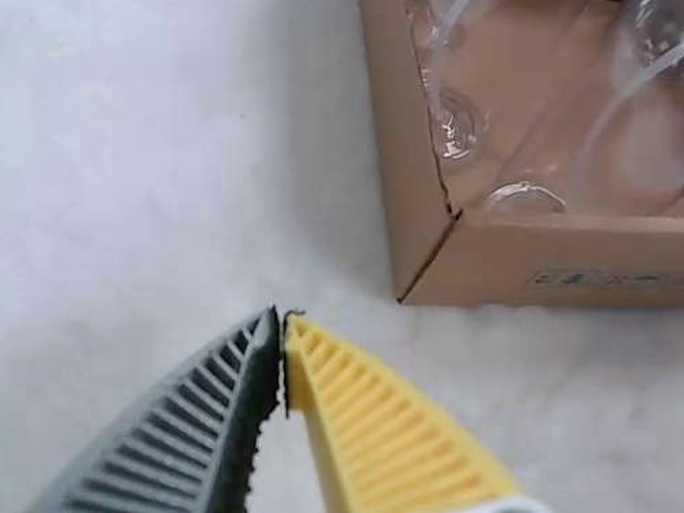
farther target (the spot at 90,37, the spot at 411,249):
The spot at 90,37
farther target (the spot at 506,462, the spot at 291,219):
The spot at 291,219
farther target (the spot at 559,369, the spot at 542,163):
The spot at 542,163
